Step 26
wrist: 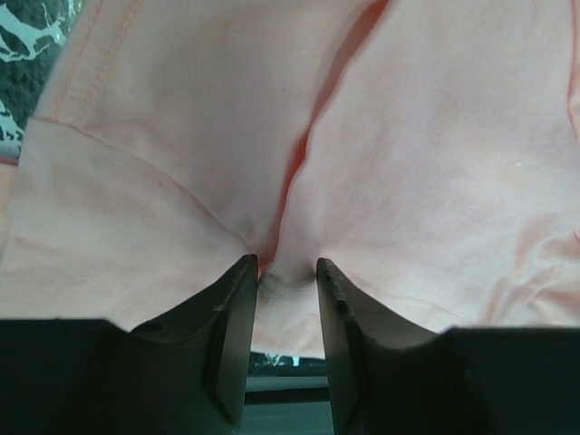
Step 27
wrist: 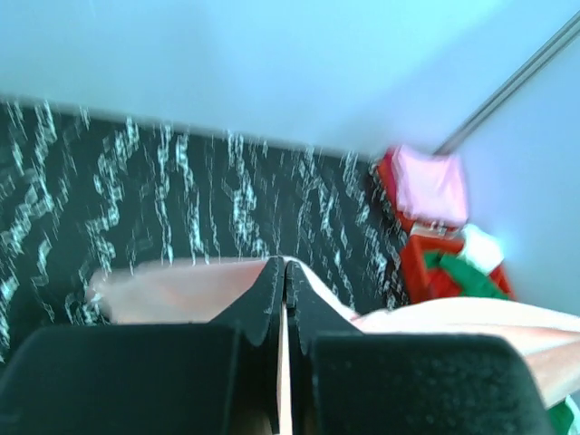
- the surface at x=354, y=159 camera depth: 104.9 cm
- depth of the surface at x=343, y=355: 3.5 cm
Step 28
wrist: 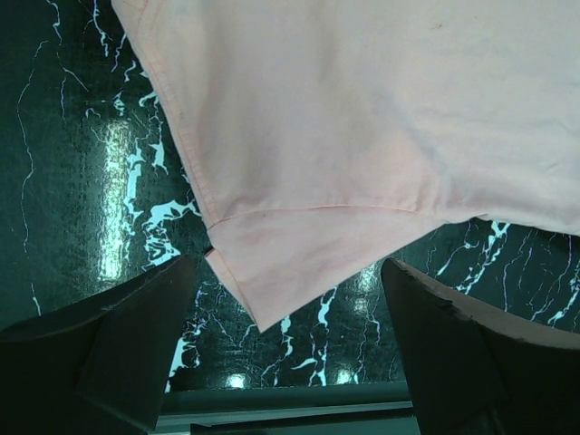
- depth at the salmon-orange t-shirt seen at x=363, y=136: 26.8 cm
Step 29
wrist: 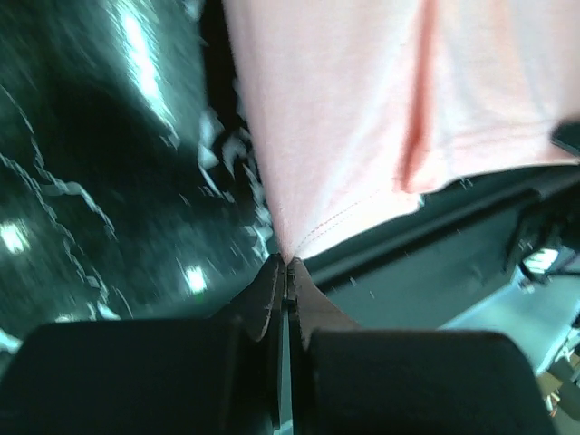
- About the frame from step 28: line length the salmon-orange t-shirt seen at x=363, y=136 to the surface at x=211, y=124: 11.3 cm
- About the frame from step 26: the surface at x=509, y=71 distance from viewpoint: 13.6 cm
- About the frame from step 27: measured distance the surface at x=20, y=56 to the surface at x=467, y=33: 88.5 cm
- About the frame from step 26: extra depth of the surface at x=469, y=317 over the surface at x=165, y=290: 5.7 cm
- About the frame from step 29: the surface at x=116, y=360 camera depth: 3.1 cm
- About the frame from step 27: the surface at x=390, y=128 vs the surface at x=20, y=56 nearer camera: The surface at x=20, y=56
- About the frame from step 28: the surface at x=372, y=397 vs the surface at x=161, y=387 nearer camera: The surface at x=161, y=387
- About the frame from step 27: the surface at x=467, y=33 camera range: 75.6 cm
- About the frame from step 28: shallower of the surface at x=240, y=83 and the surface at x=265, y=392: The surface at x=240, y=83
